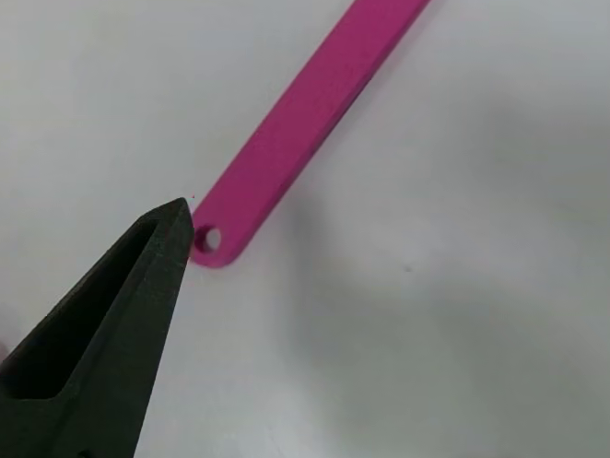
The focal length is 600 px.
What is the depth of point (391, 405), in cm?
17.6
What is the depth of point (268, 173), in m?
0.184
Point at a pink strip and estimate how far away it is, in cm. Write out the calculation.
Position in the image: (340, 67)
Opposite edges: (291, 84), (338, 119)
Apparent size = √((338 − 291)² + (119 − 84)²) = 59 px
Actual size ≈ 1.9 cm
Depth = focal length × actual size ÷ apparent size = 600 × 1.9 ÷ 59 = 19.3 cm
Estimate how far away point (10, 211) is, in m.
0.200
